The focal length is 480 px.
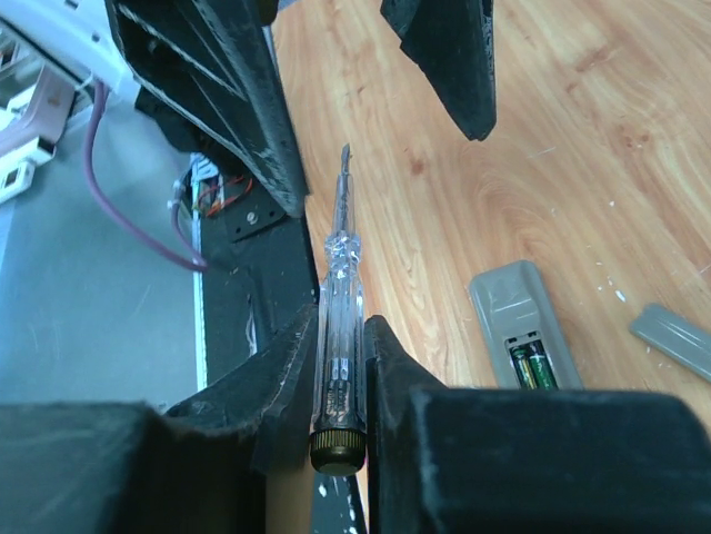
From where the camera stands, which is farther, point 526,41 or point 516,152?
point 526,41

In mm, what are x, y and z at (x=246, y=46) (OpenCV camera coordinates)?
(-29, -58, 125)

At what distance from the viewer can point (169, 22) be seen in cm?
14.5

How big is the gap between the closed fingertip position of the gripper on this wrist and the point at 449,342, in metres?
0.215

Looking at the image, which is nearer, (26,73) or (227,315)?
(227,315)

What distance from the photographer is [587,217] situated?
341 mm

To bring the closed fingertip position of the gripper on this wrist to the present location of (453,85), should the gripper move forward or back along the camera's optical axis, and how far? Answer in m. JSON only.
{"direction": "forward", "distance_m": 0.035}

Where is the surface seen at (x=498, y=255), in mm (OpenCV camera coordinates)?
(108, -9, 359)

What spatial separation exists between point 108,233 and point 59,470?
62.8 centimetres

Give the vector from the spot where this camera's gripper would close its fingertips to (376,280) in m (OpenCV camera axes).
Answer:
(0.021, -0.006, 0.248)

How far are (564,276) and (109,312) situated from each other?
461 millimetres

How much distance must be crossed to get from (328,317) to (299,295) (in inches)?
11.71

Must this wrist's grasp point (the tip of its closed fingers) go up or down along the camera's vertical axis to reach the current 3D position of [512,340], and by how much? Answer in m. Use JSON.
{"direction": "down", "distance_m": 0.031}

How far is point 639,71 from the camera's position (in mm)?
369

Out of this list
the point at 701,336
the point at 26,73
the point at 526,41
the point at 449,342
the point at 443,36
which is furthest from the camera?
the point at 26,73

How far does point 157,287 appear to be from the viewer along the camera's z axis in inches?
19.97

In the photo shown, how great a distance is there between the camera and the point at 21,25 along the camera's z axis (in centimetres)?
36.3

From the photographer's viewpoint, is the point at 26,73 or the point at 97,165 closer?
the point at 97,165

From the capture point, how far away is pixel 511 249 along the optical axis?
14.04 inches

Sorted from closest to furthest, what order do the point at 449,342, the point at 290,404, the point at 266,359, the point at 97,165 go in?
1. the point at 290,404
2. the point at 266,359
3. the point at 449,342
4. the point at 97,165

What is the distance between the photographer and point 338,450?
0.316ft

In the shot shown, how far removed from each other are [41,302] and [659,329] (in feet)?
2.131

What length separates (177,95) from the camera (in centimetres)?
16.1

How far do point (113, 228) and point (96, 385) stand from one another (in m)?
0.197

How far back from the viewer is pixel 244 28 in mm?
123

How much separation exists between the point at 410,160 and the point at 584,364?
227 mm

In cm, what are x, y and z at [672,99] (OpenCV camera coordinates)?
(23.7, -12.5, 34.8)
